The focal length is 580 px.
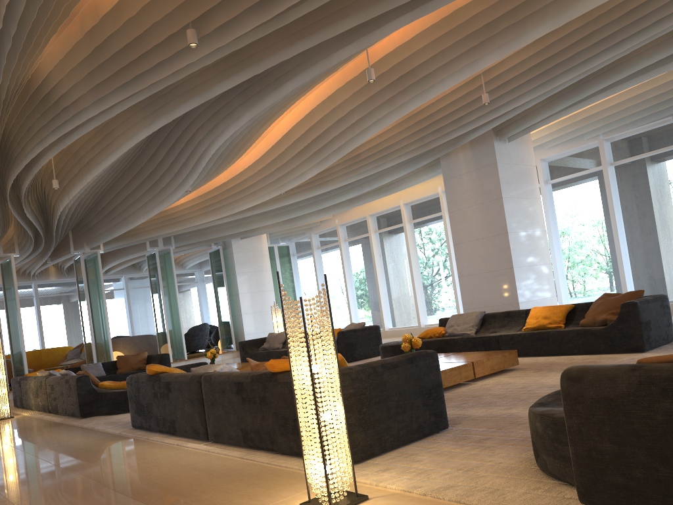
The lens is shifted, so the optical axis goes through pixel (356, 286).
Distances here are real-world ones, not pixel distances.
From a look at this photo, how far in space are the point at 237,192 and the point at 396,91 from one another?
592 cm

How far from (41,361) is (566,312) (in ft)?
53.3

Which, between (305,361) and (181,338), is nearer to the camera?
(305,361)

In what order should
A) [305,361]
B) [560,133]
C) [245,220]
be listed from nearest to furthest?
[305,361]
[560,133]
[245,220]

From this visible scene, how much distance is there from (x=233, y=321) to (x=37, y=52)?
12.4 meters

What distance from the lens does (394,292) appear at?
53.4ft

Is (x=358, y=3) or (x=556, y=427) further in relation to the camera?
(x=358, y=3)

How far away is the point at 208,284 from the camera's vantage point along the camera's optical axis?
24594mm

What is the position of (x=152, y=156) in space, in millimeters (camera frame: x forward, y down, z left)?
(10011, -2221, 3502)

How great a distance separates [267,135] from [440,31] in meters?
3.98

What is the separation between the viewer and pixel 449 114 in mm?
9282

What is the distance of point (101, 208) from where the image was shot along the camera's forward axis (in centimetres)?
1275

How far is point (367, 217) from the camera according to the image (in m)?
16.5

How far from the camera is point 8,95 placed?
6.36m

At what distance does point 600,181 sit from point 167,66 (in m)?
8.92

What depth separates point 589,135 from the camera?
37.5ft

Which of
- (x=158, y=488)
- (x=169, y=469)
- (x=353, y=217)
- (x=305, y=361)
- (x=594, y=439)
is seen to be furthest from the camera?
(x=353, y=217)

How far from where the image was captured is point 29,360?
17.6 meters

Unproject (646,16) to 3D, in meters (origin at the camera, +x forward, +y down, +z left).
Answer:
(6.47, -3.00, -3.22)

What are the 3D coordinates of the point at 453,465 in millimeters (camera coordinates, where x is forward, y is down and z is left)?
(3216, 991, -536)

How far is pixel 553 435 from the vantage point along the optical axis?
2678mm

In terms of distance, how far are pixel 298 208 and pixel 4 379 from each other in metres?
7.62

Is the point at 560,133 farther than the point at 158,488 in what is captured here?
Yes
